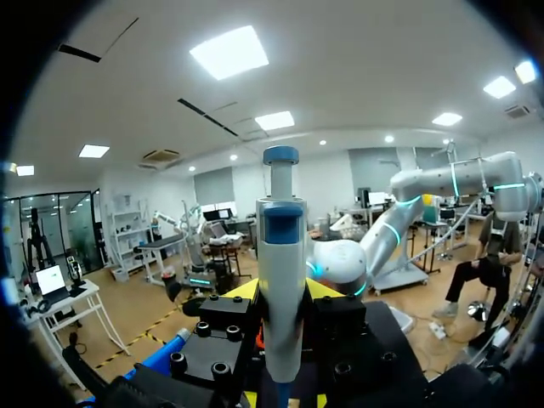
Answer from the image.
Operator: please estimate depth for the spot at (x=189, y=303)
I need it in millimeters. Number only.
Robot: 1448
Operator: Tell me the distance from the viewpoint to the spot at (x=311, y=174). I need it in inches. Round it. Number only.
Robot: 205
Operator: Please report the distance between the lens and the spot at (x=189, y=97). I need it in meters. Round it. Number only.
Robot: 1.65
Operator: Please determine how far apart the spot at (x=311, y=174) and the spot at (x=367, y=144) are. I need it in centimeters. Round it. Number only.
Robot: 192
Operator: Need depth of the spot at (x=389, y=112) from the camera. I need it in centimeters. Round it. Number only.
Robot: 249
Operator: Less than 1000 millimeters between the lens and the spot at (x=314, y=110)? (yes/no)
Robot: no
